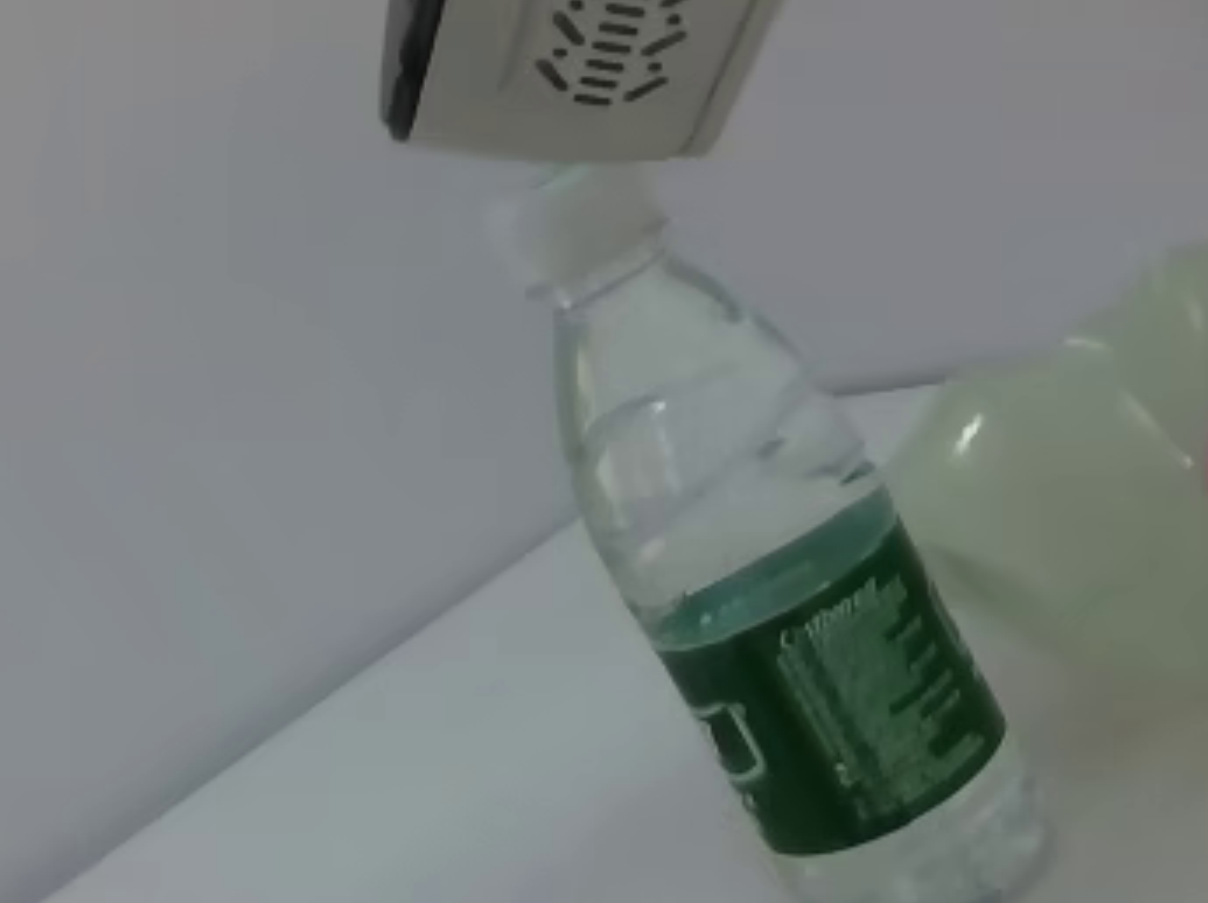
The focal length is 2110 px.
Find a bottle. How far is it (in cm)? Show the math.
Position in the image: (737, 505)
Endpoints: (640, 619), (881, 485)
Apparent size = √((881 − 640)² + (619 − 485)²) = 276 px
True size ≈ 5.7 cm
Distance = focal length × true size / apparent size = 2110 × 5.7 / 276 = 43.6 cm
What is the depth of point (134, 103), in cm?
85.9
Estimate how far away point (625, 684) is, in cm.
71.8
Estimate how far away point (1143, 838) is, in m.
0.446
